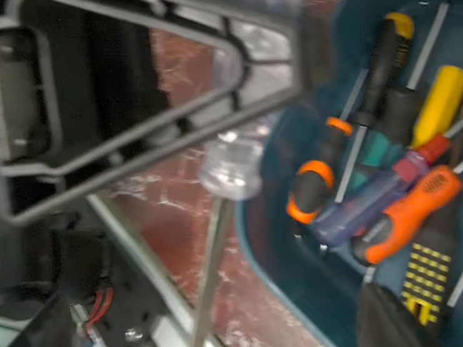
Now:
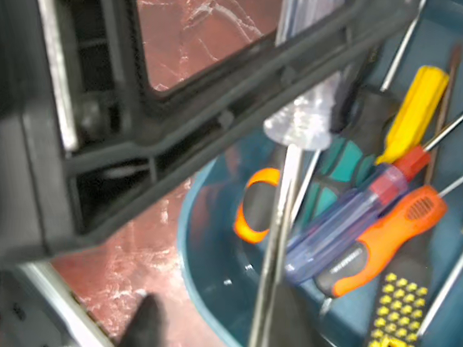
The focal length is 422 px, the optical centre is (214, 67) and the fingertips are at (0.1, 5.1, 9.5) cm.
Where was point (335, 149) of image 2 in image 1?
[369, 140]
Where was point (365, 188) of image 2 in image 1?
[389, 170]
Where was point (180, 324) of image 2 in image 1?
[249, 299]
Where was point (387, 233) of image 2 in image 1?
[409, 206]
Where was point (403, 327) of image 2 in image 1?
[427, 289]
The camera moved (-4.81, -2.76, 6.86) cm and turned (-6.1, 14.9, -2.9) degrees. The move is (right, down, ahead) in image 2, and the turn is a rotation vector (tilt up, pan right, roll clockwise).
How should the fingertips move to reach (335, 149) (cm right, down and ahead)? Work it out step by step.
Same point in image 1: (369, 140)
Lens distortion: small
Corrected for the turn = (369, 140) rotated by (6.1, -14.9, 2.9) degrees = (249, 96)
Parallax in x = 249 - 335 = -86 px
Pixels from centre = 249 - 214 = 35 px
Depth = (focal length × move right - pixels from centre × move ahead) / parallax = (422 × (-4.81) - 35 × 6.86) / (-86) = (-2029.82 - 240.1) / (-86) = -2269.92 / (-86) = 26.4 cm
Right of the camera ≈ 7.6 cm
Down from the camera ≈ 4.8 cm
From the fingertips = (right, down, depth) - fingertips = (7.6, 4.8, 26.4) - (0.1, 5.1, 9.5) = (7.5, -0.3, 16.9) cm
Would closing now pinch that exact spot? no
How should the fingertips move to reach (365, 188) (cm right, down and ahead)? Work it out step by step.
Same point in image 1: (389, 170)
Lens distortion: small
Corrected for the turn = (389, 170) rotated by (6.1, -14.9, 2.9) degrees = (265, 123)
Parallax in x = 265 - 365 = -100 px
Pixels from centre = 265 - 214 = 51 px
Depth = (focal length × move right - pixels from centre × move ahead) / parallax = (422 × (-4.81) - 51 × 6.86) / (-100) = (-2029.82 - 349.86) / (-100) = -2379.68 / (-100) = 23.8 cm
Right of the camera ≈ 8.6 cm
Down from the camera ≈ 6.4 cm
From the fingertips = (right, down, depth) - fingertips = (8.6, 6.4, 23.8) - (0.1, 5.1, 9.5) = (8.5, 1.3, 14.3) cm
Would closing now pinch that exact spot? no
